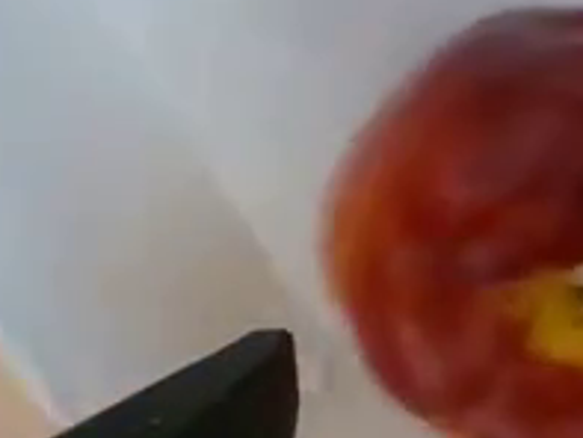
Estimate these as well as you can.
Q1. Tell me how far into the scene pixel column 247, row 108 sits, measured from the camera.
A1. 20.2 centimetres.

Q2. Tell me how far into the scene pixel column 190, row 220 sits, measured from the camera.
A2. 21.3 centimetres.

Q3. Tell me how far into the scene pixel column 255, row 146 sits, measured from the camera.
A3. 20.4 centimetres.

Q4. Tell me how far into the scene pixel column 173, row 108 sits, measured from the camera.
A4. 20.4 centimetres.

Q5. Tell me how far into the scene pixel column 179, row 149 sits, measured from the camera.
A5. 20.7 centimetres.

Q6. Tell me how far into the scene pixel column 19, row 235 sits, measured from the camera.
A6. 21.9 centimetres.

